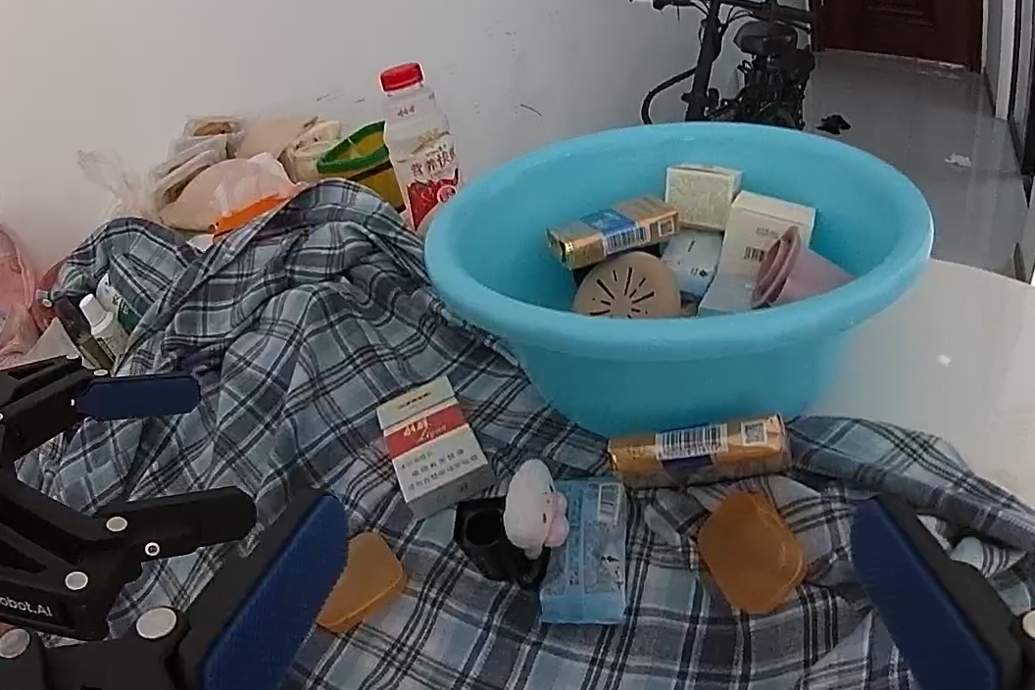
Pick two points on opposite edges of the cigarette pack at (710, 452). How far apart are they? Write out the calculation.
Actual size ~ 8.6 cm
Endpoints: (611, 467), (788, 441)
Size in pixels = sqrt((788 - 611)**2 + (467 - 441)**2) = 179 px
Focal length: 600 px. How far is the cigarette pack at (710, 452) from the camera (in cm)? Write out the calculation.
Distance = focal length * actual size / size in pixels = 600 * 8.6 / 179 = 28.8 cm
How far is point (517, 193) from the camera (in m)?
0.437
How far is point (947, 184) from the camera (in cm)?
204.0
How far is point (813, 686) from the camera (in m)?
0.201
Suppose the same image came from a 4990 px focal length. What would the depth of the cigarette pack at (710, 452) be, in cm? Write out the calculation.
Distance = focal length * actual size / size in pixels = 4990 * 8.6 / 179 = 239.7 cm
